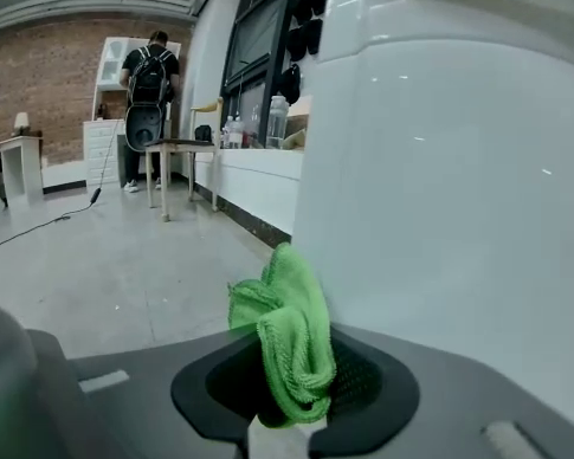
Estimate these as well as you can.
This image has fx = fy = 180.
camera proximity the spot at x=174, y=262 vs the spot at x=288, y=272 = spot at x=288, y=272
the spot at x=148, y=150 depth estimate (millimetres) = 882
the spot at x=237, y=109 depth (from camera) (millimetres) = 1567
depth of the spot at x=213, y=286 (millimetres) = 477
